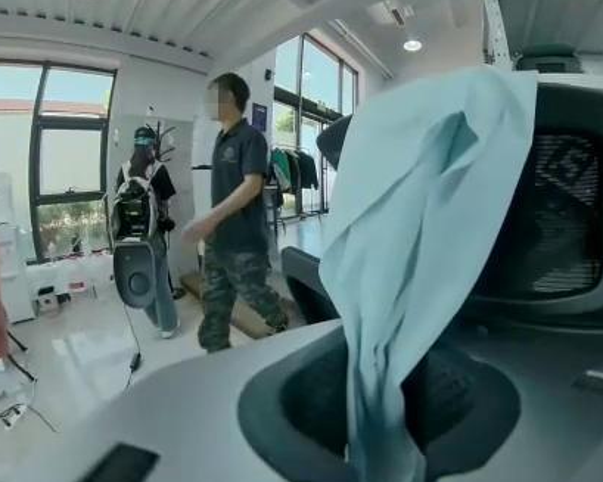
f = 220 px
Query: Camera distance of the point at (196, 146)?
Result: It's about 268.1 cm away.
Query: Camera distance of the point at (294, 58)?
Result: It's about 389.2 cm away.
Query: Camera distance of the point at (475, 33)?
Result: It's about 325.4 cm away.
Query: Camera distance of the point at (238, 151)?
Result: It's about 95.5 cm away.
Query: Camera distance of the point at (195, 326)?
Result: It's about 192.2 cm away.
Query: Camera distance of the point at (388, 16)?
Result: It's about 357.4 cm away.
